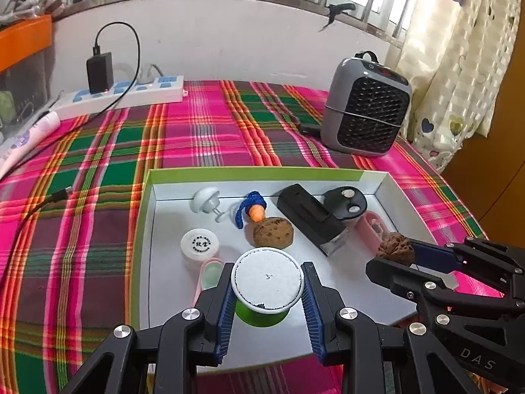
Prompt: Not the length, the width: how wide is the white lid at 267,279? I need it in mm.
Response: 34

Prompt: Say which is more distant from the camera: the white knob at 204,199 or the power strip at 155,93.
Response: power strip

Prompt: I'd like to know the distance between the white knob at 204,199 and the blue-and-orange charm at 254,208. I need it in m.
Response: 0.039

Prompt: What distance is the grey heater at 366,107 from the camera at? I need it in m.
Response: 0.251

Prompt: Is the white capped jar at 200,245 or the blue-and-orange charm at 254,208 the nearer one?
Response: white capped jar

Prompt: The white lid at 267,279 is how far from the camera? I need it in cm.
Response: 10.4

